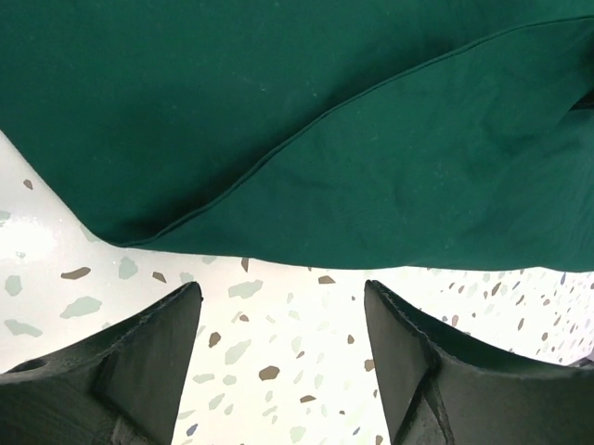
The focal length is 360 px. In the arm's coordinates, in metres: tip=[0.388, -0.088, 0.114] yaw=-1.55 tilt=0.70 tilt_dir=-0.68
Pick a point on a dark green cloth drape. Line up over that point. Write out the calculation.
Dark green cloth drape: at (327, 133)
Spot straight below the gripper: (219, 225)
Gap right in the picture ≈ 0.080 m
Gap up in the picture ≈ 0.051 m
Picture right, in the arm's axes = (cos(yaw), sin(yaw)) = (cos(-1.55), sin(-1.55)) = (0.021, -1.000)
Picture up, in the arm's axes = (-sin(yaw), cos(yaw)) = (1.000, 0.021)
Move = gap right * picture right + gap up * picture up = 0.080 * (0.021, -1.000) + 0.051 * (1.000, 0.021) = (0.053, -0.079) m
Target = tip + move = (0.388, -0.088) + (0.053, -0.079) = (0.441, -0.167) m
Length of the move = sqrt(0.053^2 + (-0.079)^2) = 0.095 m
Lined up before the move (within 0.02 m)? 0.095 >= 0.02, so no
